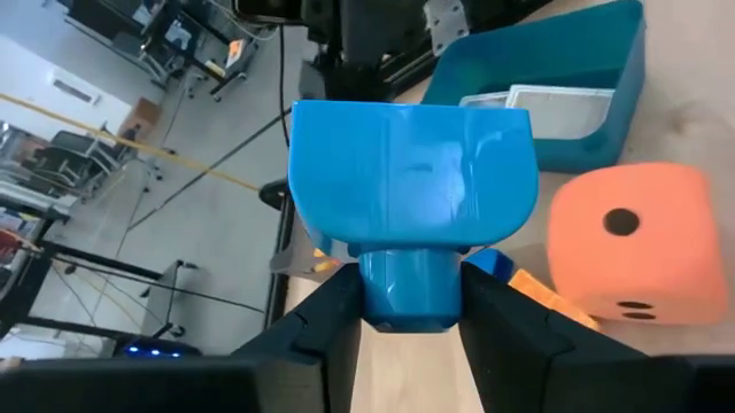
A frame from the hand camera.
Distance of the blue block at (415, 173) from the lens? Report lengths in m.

0.09 metres

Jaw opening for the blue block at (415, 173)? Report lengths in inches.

2 inches

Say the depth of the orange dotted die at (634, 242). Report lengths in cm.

20 centimetres

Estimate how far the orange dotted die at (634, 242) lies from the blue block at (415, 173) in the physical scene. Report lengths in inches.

7 inches

